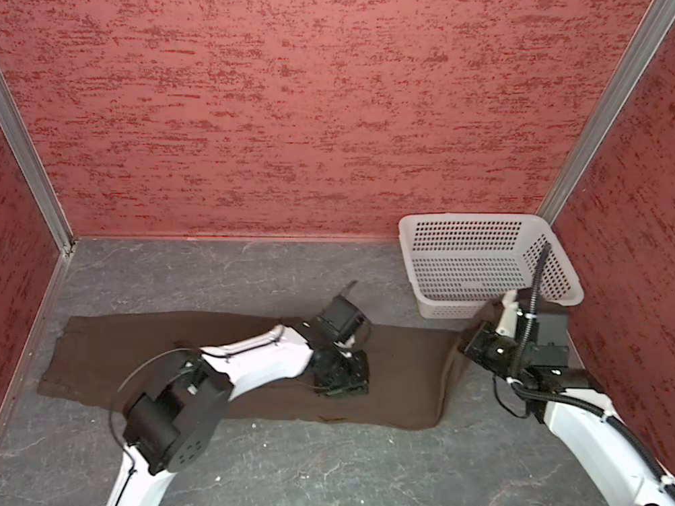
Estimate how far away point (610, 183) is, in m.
0.994
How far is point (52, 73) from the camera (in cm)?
93.8
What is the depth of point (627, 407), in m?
0.940
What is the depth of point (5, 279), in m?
1.011
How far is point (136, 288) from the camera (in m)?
1.132
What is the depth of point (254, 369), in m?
0.613
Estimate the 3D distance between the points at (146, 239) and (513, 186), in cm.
90.5
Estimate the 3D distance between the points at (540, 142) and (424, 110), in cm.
28.3
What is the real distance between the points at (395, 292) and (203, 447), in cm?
69.9
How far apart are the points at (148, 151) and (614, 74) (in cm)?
94.5
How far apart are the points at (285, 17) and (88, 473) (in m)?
0.877
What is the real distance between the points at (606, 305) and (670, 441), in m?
0.280
